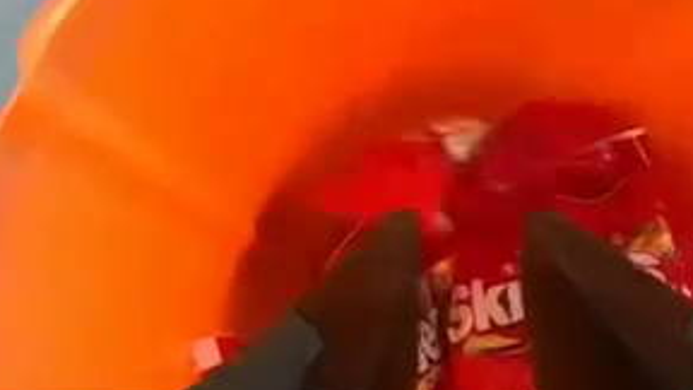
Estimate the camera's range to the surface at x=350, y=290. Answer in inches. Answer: 3.1
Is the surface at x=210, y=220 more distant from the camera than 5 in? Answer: yes
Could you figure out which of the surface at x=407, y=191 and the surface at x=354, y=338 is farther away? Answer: surface at x=407, y=191
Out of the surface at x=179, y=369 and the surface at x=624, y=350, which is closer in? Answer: surface at x=624, y=350
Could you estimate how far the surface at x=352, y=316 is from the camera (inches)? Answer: 2.9
